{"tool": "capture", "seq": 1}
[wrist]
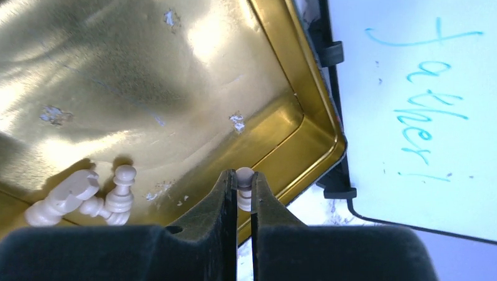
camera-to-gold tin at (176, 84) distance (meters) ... 0.162
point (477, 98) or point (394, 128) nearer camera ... point (477, 98)
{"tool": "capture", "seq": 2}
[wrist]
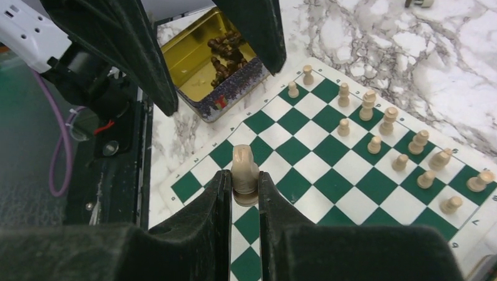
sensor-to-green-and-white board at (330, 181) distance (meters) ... 0.351
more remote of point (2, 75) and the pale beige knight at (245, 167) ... point (2, 75)
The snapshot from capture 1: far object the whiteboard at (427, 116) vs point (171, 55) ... whiteboard at (427, 116)
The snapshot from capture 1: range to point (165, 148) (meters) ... 0.179
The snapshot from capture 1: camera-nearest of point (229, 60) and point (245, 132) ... point (229, 60)
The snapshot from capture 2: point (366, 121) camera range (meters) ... 0.379
